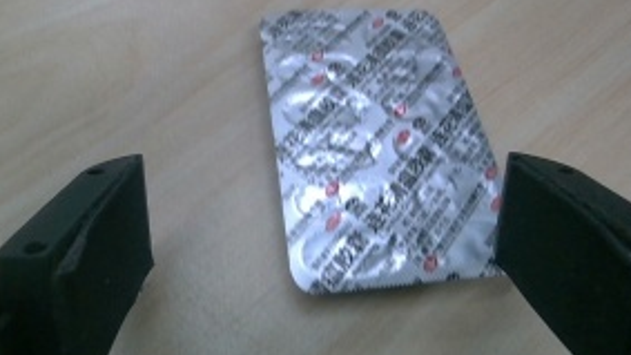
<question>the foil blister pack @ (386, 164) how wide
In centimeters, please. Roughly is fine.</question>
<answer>Around 6 cm, I'd say.</answer>
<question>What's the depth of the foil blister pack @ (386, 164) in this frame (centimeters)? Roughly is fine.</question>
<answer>Around 12 cm.</answer>
